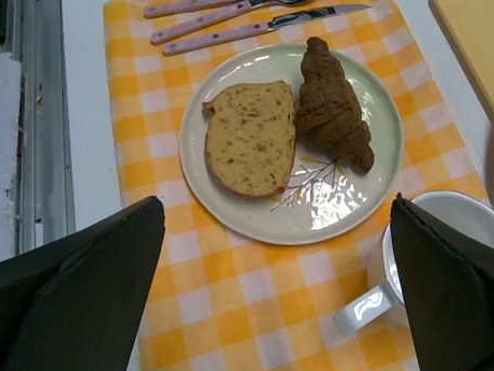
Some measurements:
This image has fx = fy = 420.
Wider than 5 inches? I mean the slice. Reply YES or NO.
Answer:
NO
